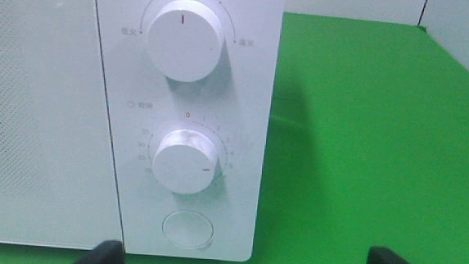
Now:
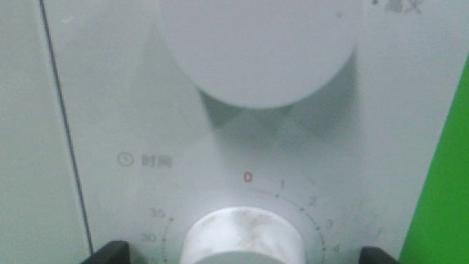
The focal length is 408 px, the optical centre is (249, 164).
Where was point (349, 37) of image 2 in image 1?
[218, 56]
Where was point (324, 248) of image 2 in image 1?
[226, 153]
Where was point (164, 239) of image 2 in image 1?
[148, 146]
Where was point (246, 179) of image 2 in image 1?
[187, 116]
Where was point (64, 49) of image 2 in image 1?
[107, 54]
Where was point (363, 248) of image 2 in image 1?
[245, 153]
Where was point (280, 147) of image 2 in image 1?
[201, 101]
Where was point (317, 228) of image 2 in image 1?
[221, 141]
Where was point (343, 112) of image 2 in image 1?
[227, 86]
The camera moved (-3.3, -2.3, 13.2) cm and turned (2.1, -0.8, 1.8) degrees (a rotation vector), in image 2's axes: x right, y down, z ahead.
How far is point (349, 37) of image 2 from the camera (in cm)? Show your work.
Match in image 1: (218, 56)
Lens distortion: small
Without the rotation = (218, 56) rotated by (-2.1, 0.8, -1.8) degrees = (221, 73)
Disparity in x = 221 - 349 = -128 px
Pixels from centre = 221 - 249 = -28 px
Depth = (focal length · move right - pixels from centre · move ahead) / disparity = (408 · (-3.3) - (-28) · 13.2) / (-128) = (-1346.4 - (-369.6)) / (-128) = -976.8 / (-128) = 7.6 cm
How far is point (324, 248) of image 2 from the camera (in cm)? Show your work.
Match in image 1: (226, 153)
Lens distortion: small
Without the rotation = (226, 153) rotated by (-2.1, 0.8, -1.8) degrees = (232, 169)
Disparity in x = 232 - 324 = -92 px
Pixels from centre = 232 - 249 = -17 px
Depth = (focal length · move right - pixels from centre · move ahead) / disparity = (408 · (-3.3) - (-17) · 13.2) / (-92) = (-1346.4 - (-224.4)) / (-92) = -1122 / (-92) = 12.2 cm
